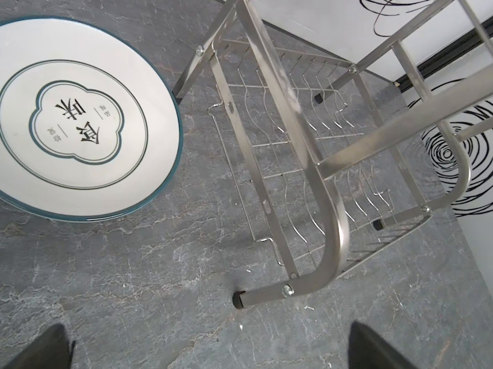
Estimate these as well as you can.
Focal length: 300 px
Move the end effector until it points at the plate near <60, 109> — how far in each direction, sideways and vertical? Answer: 139 mm left and 5 mm up
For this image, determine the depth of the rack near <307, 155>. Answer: about 213 mm
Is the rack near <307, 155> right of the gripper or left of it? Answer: right
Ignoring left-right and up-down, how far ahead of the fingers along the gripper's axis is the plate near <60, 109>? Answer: about 215 mm
